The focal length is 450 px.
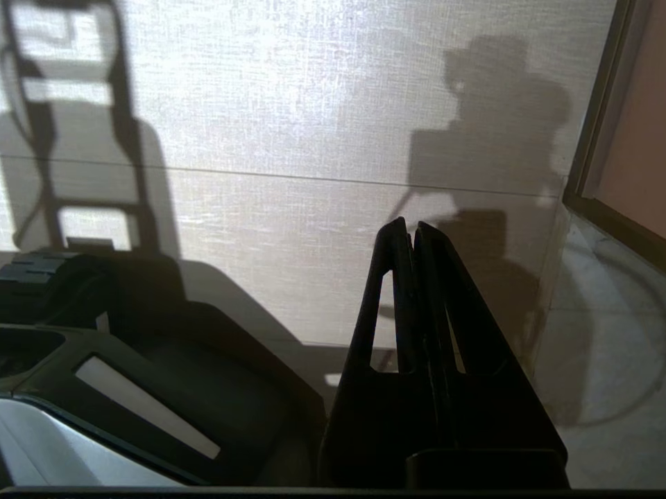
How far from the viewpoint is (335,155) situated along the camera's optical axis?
0.450m

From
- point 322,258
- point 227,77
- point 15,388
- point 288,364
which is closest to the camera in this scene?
point 15,388

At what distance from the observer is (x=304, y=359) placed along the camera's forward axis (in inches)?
21.50

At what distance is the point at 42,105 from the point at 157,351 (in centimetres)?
26.4

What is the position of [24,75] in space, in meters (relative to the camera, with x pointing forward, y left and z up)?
(0.454, 0.290, 0.165)

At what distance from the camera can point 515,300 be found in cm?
48.5

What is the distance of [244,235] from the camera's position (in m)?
0.493

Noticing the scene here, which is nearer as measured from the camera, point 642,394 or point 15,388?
point 15,388

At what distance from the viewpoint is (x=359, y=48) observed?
41.0 cm

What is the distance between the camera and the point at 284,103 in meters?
0.437

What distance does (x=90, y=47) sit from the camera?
1.435ft

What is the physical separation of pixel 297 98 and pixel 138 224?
0.725 ft

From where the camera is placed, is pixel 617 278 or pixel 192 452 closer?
pixel 192 452

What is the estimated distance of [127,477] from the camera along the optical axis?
0.992 ft

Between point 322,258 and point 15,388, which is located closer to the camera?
point 15,388

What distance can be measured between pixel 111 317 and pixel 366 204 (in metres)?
0.295

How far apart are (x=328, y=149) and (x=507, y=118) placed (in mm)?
176

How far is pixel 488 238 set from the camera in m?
0.462

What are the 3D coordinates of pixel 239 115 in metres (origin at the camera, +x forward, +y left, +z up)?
(0.446, 0.089, 0.130)

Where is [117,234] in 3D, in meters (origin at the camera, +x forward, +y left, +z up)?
(0.509, 0.231, 0.016)

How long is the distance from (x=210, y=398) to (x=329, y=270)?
0.569 feet

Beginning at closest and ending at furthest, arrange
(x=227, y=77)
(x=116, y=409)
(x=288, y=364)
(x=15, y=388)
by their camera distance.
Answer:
(x=15, y=388) → (x=116, y=409) → (x=227, y=77) → (x=288, y=364)

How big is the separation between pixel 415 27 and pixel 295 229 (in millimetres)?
228
